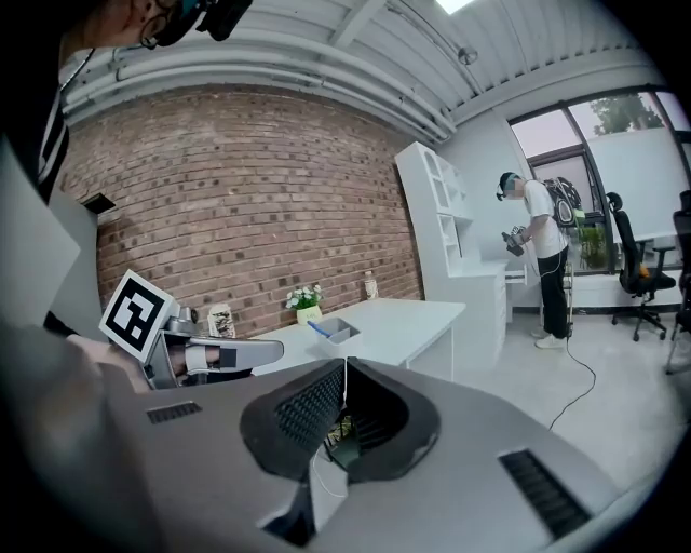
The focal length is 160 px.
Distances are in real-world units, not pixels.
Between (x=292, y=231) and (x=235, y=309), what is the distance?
497 millimetres

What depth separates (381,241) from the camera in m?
1.199

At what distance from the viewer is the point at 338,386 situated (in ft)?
0.312

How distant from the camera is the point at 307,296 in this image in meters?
0.765

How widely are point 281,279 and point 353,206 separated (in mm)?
687

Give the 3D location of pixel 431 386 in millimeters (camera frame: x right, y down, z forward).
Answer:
(42, 54, 67)

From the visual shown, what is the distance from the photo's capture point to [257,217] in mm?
762

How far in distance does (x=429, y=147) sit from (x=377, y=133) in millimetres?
1183

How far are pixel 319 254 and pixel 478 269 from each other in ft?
4.304

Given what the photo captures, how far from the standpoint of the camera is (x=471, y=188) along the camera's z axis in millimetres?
1719

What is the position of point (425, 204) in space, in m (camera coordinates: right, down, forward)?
(0.643, -0.581, 1.178)

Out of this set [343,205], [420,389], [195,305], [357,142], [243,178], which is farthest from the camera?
[357,142]

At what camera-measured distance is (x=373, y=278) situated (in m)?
1.010

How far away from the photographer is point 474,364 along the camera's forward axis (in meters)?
1.011

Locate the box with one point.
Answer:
(337, 331)

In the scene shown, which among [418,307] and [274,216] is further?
[274,216]

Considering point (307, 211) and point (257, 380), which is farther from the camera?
point (307, 211)

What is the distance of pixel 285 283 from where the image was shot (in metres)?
0.829
